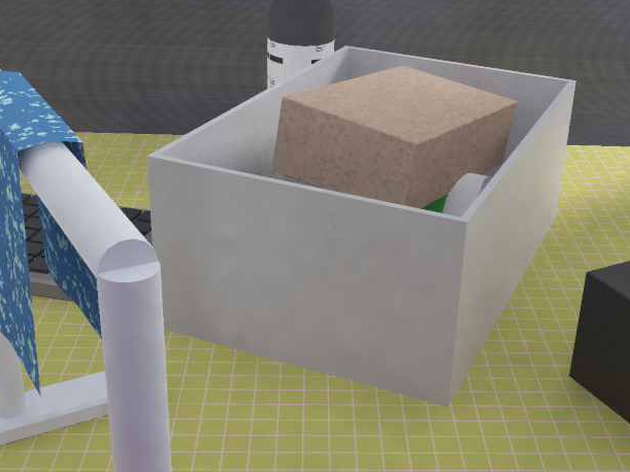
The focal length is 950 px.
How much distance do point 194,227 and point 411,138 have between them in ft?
0.475

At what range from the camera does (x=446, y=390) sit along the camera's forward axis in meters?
0.550

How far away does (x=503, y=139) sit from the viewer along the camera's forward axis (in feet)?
2.371

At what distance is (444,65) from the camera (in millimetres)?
785

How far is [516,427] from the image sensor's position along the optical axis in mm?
538

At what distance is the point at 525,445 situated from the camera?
20.60 inches

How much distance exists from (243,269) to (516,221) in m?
0.188

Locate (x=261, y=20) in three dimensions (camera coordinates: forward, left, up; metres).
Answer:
(1.020, 0.057, 0.231)

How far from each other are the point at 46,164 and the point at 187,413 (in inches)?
10.83

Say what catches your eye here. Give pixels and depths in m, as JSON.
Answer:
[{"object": "box", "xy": [392, 135], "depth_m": 0.591}]

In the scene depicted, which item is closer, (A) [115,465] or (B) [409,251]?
(A) [115,465]

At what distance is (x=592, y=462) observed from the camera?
0.511m

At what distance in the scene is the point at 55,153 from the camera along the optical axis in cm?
30.6

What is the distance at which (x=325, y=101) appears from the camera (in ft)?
2.080

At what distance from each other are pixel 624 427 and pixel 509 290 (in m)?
0.150

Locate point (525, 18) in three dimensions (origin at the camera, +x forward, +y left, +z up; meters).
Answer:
(1.018, -0.227, 0.236)
